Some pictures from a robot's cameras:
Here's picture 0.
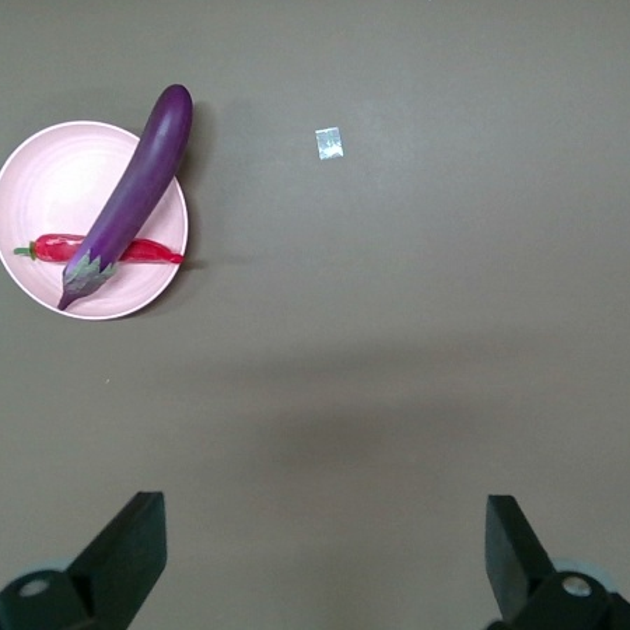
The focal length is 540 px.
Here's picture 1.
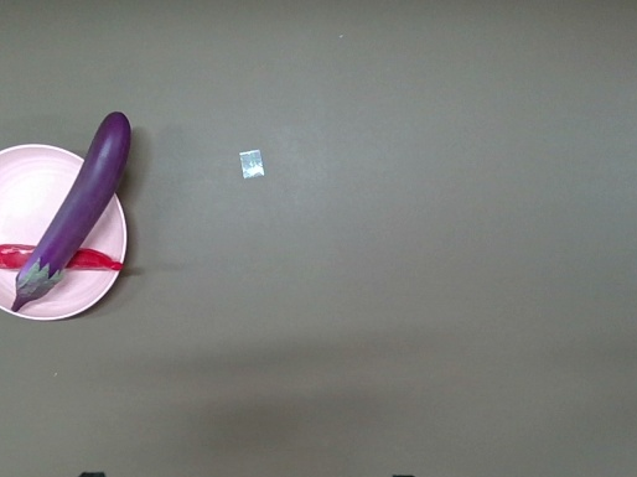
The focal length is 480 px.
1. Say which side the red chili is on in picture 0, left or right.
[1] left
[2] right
1
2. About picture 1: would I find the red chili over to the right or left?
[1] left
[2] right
1
